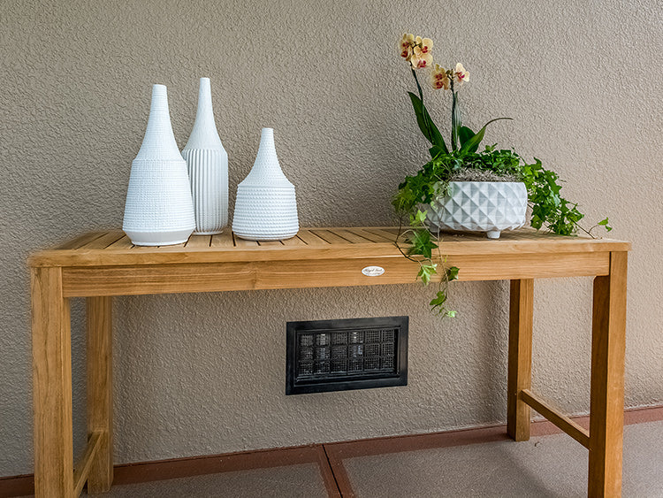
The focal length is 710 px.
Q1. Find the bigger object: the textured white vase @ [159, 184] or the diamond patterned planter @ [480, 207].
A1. the textured white vase

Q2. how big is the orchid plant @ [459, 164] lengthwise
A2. 78 cm

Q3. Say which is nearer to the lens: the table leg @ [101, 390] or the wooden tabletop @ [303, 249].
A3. the wooden tabletop

